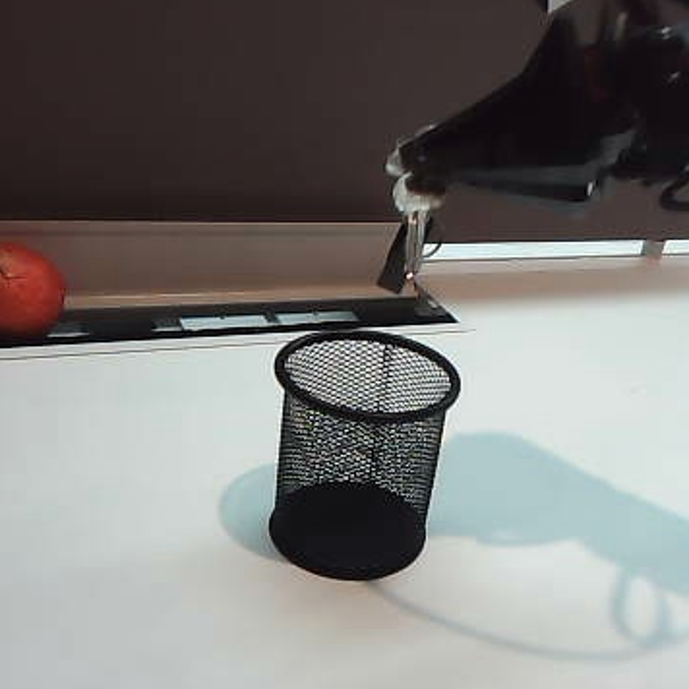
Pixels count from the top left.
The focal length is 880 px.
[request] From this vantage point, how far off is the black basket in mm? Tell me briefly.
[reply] Close to 469 mm.
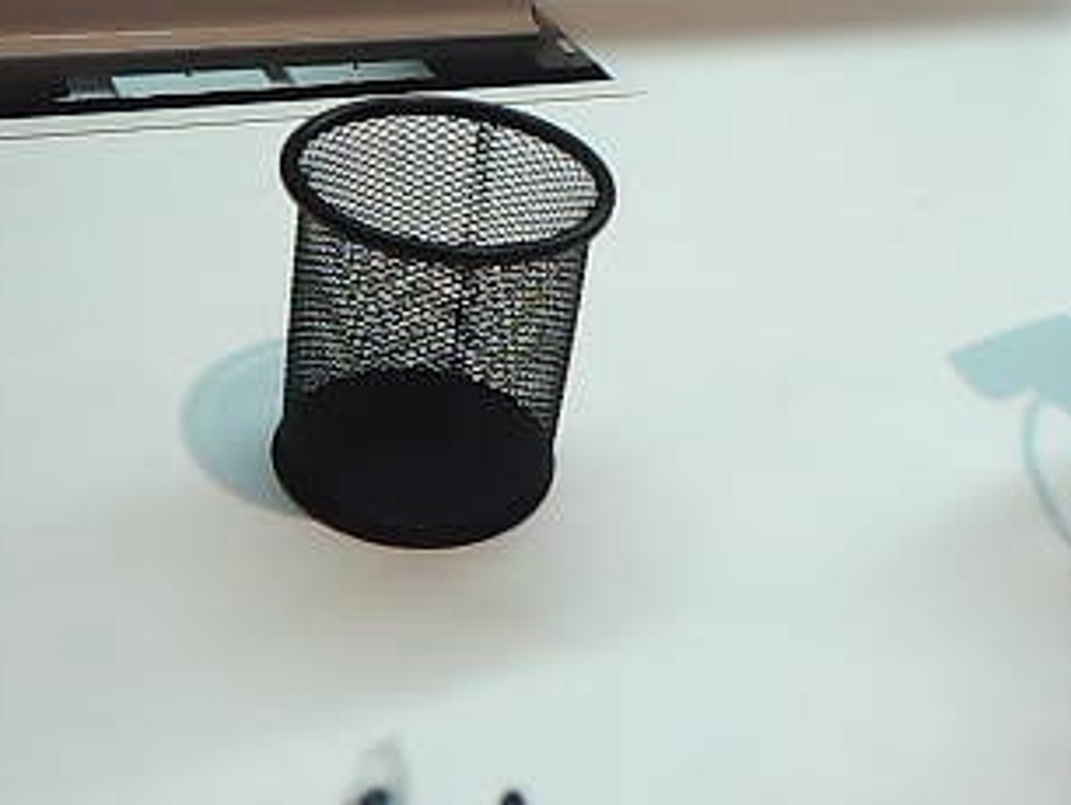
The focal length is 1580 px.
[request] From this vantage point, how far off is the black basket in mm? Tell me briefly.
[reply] Close to 471 mm.
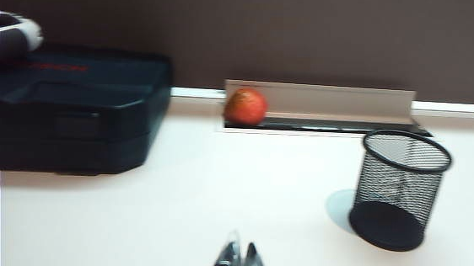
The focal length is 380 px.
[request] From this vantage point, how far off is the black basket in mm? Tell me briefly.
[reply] Close to 377 mm.
